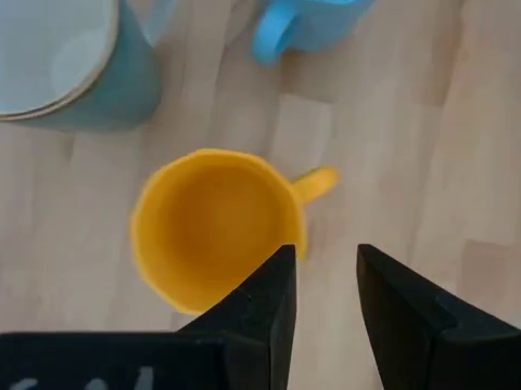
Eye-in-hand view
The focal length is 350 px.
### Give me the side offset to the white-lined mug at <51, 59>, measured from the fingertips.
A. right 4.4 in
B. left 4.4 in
B.

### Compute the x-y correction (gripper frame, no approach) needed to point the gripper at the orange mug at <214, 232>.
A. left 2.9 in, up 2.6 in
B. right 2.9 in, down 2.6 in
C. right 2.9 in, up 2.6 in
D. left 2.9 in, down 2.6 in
D.

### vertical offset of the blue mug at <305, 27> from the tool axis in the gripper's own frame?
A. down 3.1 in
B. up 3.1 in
B.

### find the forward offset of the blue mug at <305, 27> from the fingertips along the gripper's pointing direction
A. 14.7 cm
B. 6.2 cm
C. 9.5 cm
A.

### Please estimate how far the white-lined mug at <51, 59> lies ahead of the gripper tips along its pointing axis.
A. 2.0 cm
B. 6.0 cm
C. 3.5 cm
B.

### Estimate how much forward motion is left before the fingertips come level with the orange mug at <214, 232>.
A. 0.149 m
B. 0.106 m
A.

